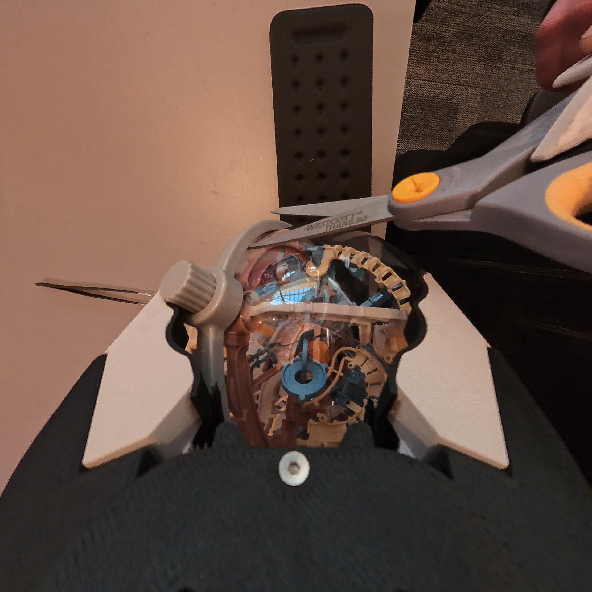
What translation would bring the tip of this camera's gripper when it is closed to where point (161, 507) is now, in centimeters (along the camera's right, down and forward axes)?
(-2.4, 5.3, -10.8)

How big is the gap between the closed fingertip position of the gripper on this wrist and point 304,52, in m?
0.24

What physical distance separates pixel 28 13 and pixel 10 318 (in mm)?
306

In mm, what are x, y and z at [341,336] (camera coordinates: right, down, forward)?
(22, 20, 123)

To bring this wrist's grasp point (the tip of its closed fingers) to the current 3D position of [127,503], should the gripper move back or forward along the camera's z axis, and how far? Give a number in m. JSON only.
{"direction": "back", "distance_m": 0.107}

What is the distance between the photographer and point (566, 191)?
0.07 m

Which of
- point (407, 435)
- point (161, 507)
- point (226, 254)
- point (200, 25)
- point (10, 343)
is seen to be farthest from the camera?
point (10, 343)

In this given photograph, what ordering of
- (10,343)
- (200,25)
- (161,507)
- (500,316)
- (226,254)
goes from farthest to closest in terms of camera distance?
(10,343) → (200,25) → (500,316) → (226,254) → (161,507)

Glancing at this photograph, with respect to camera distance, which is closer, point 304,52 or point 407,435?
point 407,435

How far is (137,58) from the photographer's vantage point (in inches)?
9.72

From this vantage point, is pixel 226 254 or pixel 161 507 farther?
pixel 226 254

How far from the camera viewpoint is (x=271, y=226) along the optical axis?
158 mm

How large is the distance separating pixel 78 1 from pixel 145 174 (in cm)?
15.7

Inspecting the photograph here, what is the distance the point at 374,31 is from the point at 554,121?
0.929 feet

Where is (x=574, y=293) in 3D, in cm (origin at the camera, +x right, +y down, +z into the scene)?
(21.1, -0.2, 18.8)

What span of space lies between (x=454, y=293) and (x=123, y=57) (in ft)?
1.33

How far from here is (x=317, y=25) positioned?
0.24 m

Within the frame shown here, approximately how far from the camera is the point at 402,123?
3.277 ft

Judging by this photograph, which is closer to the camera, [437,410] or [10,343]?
[437,410]

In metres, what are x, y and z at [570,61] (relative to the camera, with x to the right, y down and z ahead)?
(0.136, -0.116, 0.123)

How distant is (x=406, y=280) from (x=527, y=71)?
1503mm

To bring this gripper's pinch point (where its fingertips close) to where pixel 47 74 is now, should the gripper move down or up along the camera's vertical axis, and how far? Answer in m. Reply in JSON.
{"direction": "up", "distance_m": 0.202}

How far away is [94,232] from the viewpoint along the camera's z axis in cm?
27.5

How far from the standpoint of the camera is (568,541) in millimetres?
43

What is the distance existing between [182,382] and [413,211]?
10.0 cm

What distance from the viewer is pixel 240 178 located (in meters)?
0.28

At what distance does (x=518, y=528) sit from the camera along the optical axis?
0.04 metres
